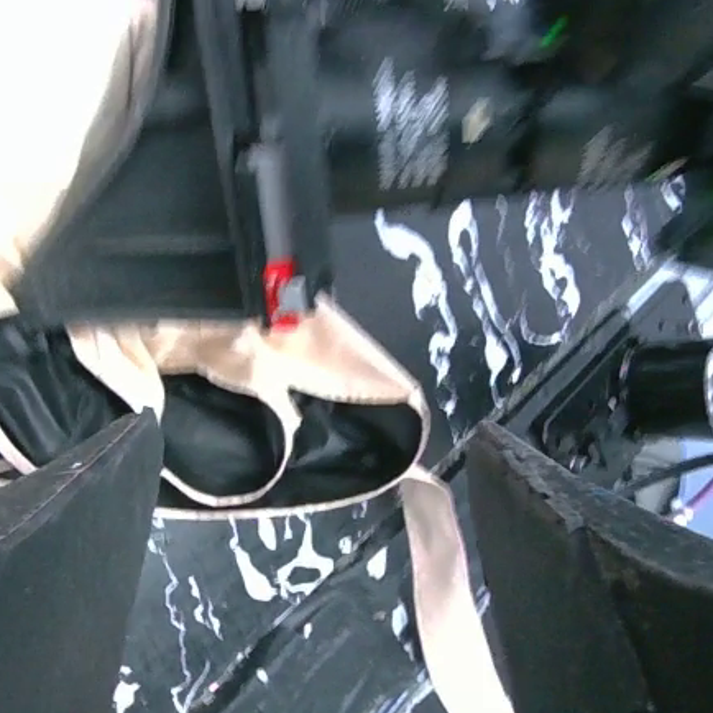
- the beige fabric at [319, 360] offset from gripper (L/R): right: 0.1 inches
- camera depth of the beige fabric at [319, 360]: 9.7 inches
